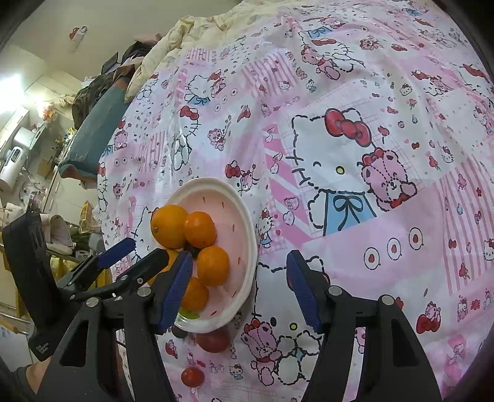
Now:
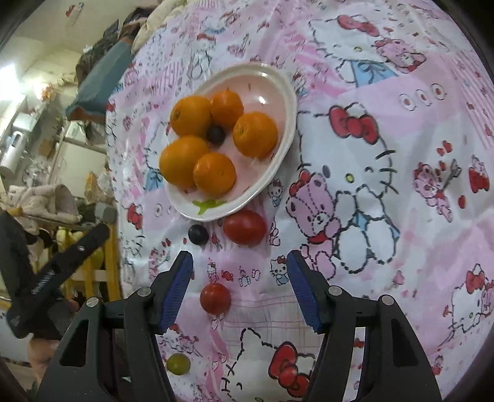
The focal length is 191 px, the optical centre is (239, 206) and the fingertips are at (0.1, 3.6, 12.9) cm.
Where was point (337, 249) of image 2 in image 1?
[277, 368]
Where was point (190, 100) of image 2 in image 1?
[168, 211]
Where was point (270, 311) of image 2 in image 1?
[230, 392]
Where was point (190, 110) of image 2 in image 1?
[167, 225]
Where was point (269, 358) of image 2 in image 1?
out of view
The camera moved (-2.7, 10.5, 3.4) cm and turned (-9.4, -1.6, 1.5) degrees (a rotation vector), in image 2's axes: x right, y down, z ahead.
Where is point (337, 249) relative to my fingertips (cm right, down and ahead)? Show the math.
Match in image 1: (277, 368)
Lens distortion: too large to triangulate
Estimated depth ~ 12.6 cm
Right of the camera ~ 7.3 cm
Down from the camera ~ 3.2 cm
From the fingertips = (right, down, depth) - fingertips = (7.3, 3.2, 12.6) - (0.1, 3.6, 12.9) = (7.2, -0.4, -0.3) cm
Between the fingers? no
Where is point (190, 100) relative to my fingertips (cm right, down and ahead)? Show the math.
Match in image 1: (168, 211)
Lens distortion: too large to triangulate
Estimated depth ~ 20.2 cm
Right of the camera ~ -5.9 cm
Down from the camera ~ -12.8 cm
From the fingertips = (right, down, depth) - fingertips = (-5.9, -12.8, 20.2) - (0.1, 3.6, 12.9) = (-6.0, -16.4, 7.3) cm
Between the fingers? no
